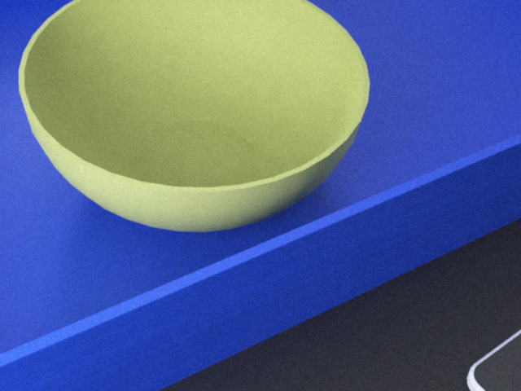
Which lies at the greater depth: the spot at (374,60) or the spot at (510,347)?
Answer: The spot at (374,60).
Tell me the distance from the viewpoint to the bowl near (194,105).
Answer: 59.9 cm.
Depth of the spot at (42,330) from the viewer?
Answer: 47.6 cm.
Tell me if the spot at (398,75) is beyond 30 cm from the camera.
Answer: Yes.
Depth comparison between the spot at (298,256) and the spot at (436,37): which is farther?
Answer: The spot at (436,37).
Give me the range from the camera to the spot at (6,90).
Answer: 60.9 cm.
